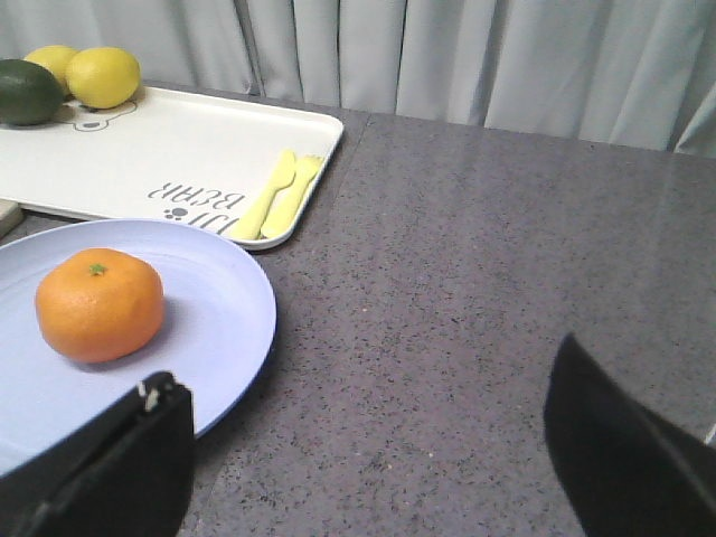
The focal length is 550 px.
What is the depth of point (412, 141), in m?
0.642
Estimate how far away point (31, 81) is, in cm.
56.6
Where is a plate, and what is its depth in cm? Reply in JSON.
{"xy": [213, 341], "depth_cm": 37.3}
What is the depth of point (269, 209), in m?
0.500
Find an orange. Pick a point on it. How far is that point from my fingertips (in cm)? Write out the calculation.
Where the fingertips would meet: at (368, 406), depth ≈ 11.7 cm
Orange: at (101, 301), depth ≈ 32.3 cm
Ahead = object depth − fingertip depth = 32.3 − 11.7 = 20.6 cm
Right of the fingertips ≈ -15.1 cm
Down from the fingertips ≈ -0.5 cm
Straight-line distance = √(ahead² + right² + down²) = √(20.6² + (-15.1)² + (-0.5)²) = 25.5 cm
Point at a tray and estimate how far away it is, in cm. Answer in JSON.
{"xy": [170, 156], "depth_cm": 57.1}
